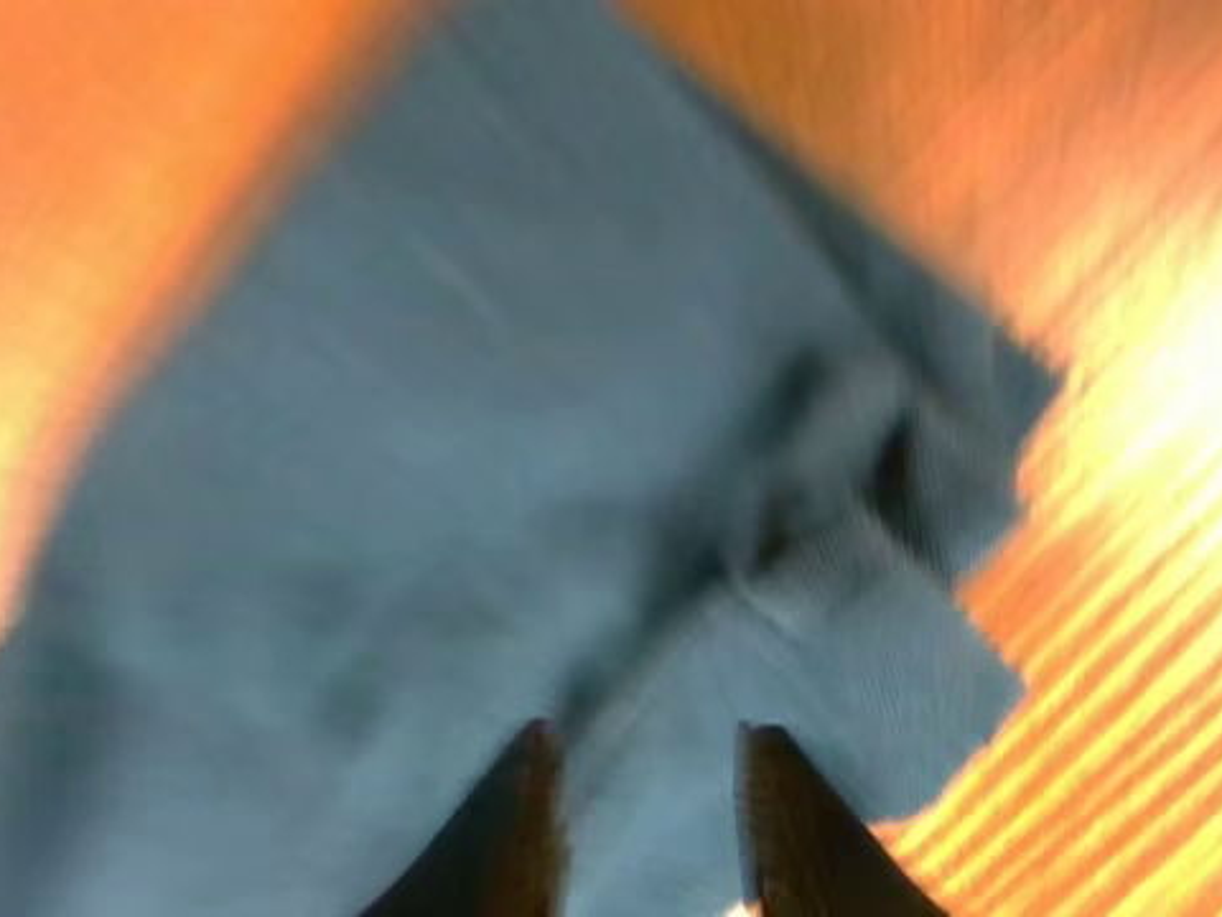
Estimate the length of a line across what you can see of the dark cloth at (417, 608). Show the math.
Actual size ≈ 15.9 cm
Edges: (141, 387), (737, 865)
Size in pixels = √((737 − 141)² + (865 − 387)²) = 764 px
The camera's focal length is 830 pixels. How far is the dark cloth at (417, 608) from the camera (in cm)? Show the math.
Distance from the camera = focal length × actual size / size in pixels = 830 × 15.9 / 764 = 17.3 cm
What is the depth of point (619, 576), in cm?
16.9
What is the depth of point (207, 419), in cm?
16.3
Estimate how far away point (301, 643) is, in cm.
17.3
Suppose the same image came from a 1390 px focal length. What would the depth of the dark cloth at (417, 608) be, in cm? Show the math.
Distance from the camera = focal length × actual size / size in pixels = 1390 × 15.9 / 764 = 28.9 cm
